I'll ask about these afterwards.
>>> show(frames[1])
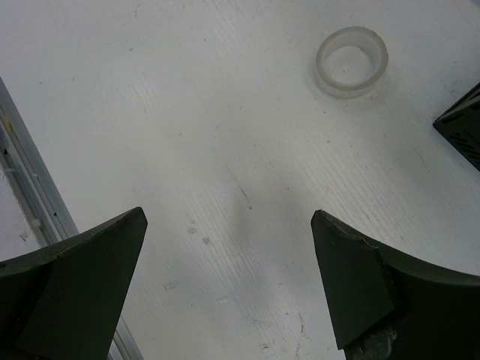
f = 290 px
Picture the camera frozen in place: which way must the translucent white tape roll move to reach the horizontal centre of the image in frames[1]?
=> left
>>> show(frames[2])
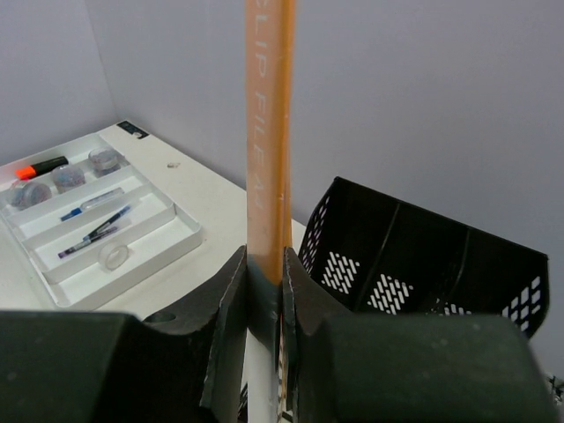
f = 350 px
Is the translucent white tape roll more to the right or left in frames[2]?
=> left
